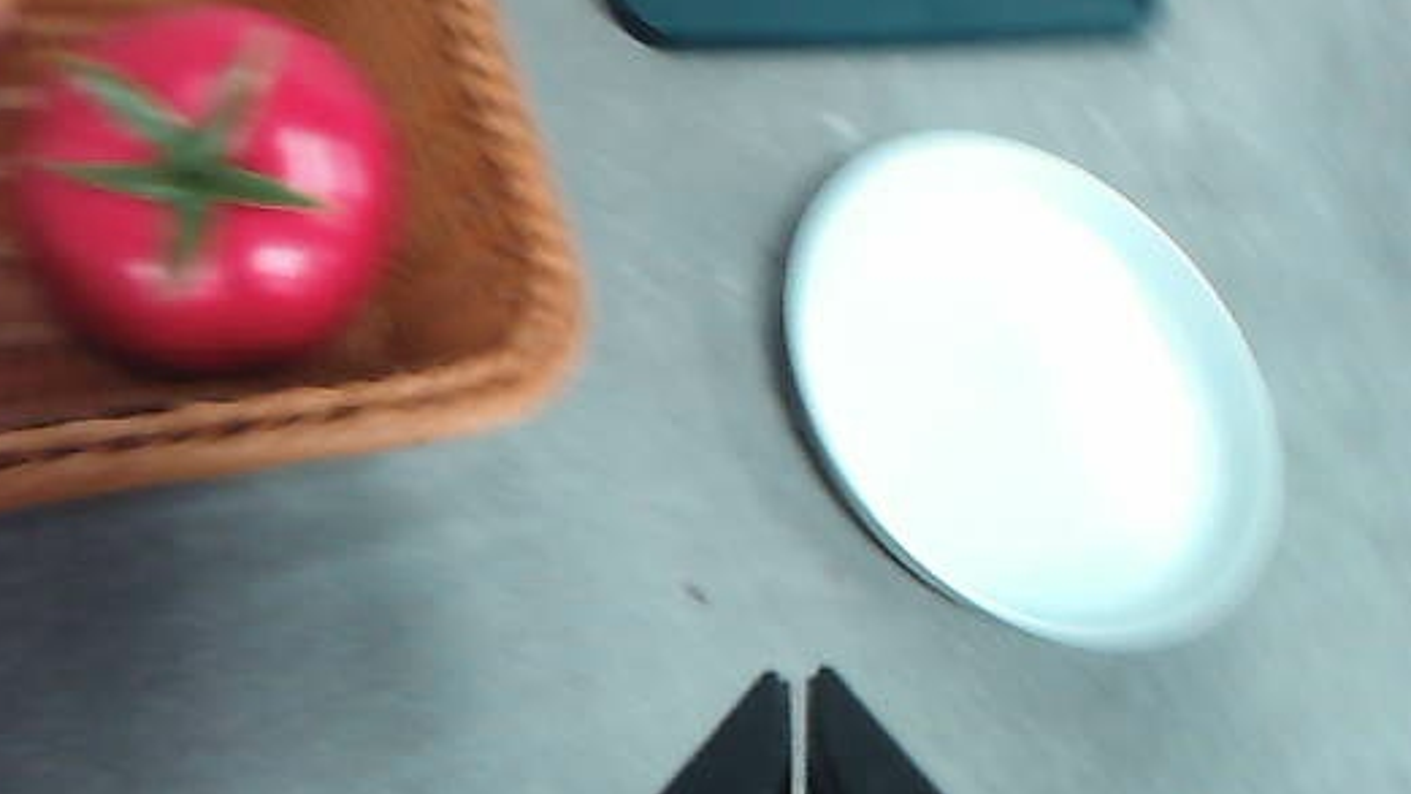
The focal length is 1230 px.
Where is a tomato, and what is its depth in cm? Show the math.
Pixel: (212, 180)
Opposite edges: (152, 360), (267, 16)
Size in the image = √((267 − 152)² + (360 − 16)²) = 363 px
Actual size ≈ 7.7 cm
Distance = focal length × actual size / size in the image = 1230 × 7.7 / 363 = 26.1 cm
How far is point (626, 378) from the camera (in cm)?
36.3
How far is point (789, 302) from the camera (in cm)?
38.3
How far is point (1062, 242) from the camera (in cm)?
46.1
